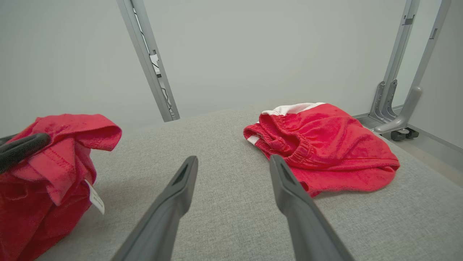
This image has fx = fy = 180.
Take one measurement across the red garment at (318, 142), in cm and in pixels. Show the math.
Physical size ≈ 16.6 cm
Edges: (277, 107), (372, 190)
Size in the image = √((372 − 277)² + (190 − 107)²) = 126 px
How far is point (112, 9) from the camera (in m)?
0.515
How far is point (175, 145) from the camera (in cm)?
31.7
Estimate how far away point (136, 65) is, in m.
0.607
